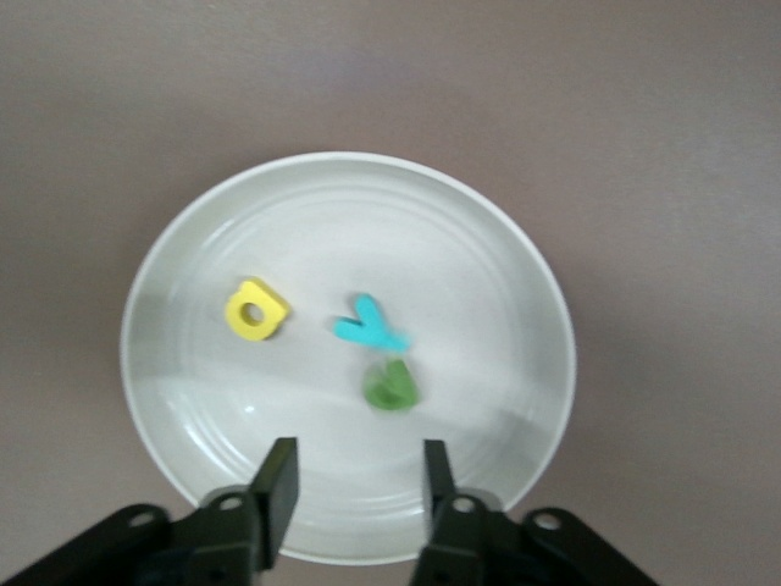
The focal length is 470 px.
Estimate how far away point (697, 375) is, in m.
0.231
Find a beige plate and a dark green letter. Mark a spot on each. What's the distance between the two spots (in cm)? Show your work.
Beige plate: at (488, 256), depth ~ 20.3 cm
Dark green letter: at (391, 385), depth ~ 22.9 cm
Difference across the image ~ 7.3 cm
Depth difference = 22.9 - 20.3 = 2.6 cm
Total distance = sqrt(difference across the image**2 + depth difference**2) = sqrt(7.3**2 + 2.6**2) = 7.7 cm
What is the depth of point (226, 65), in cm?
19.6
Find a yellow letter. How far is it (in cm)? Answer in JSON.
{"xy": [258, 309], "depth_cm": 22.0}
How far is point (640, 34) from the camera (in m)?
0.190
